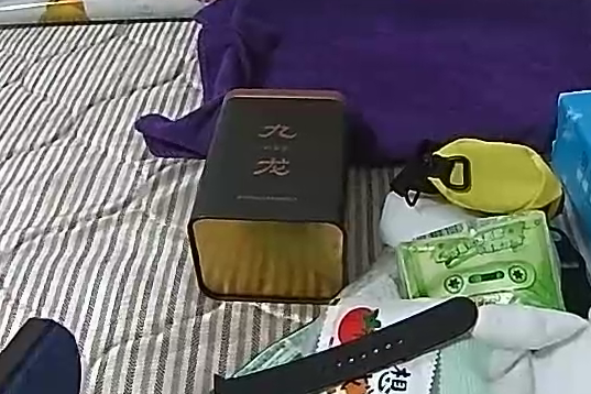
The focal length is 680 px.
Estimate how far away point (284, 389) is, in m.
0.30
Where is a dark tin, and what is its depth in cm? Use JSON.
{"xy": [272, 194], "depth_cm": 33.9}
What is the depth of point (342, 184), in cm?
35.3
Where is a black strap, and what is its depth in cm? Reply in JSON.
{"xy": [343, 359], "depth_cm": 30.2}
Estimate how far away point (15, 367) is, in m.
0.09
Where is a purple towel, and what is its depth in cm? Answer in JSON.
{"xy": [431, 62], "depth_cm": 56.5}
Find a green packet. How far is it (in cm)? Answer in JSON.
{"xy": [481, 260], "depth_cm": 31.7}
